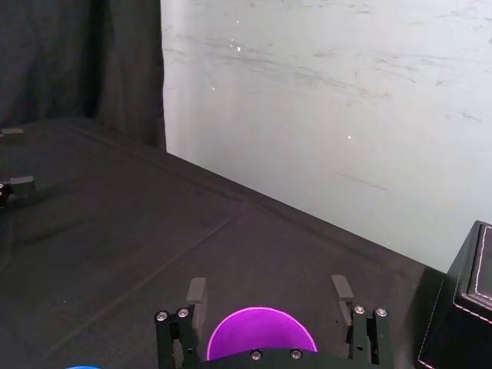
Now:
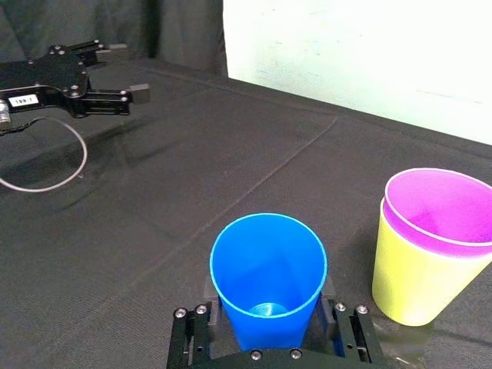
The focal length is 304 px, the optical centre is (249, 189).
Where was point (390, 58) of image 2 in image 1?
[312, 142]
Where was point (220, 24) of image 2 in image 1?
[160, 93]
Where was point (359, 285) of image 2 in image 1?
out of view
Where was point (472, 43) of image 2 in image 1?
[376, 140]
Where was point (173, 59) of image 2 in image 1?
[112, 119]
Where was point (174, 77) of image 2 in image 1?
[103, 142]
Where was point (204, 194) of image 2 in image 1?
[85, 290]
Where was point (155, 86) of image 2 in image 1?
[79, 151]
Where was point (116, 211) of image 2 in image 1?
out of view
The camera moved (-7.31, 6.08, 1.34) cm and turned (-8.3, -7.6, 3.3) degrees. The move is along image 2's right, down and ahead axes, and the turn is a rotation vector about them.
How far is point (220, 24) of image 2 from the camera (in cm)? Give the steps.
Match in image 1: (160, 93)
Lens distortion: small
Corrected for the turn = (160, 93) rotated by (8.3, 7.6, -3.3) degrees = (192, 50)
Disparity in x = 192 − 220 = -28 px
Pixels from centre = 192 − 249 = -57 px
Depth = (focal length × move right − pixels from centre × move ahead) ÷ disparity = (304 × (-7.31) − (-57) × 1.34) ÷ (-28) = (-2222.24 − (-76.38)) ÷ (-28) = -2145.86 ÷ (-28) = 76.6 cm
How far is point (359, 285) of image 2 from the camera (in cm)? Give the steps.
Match in image 1: out of view, so can't triangulate
Depth ≈ 23.4 cm
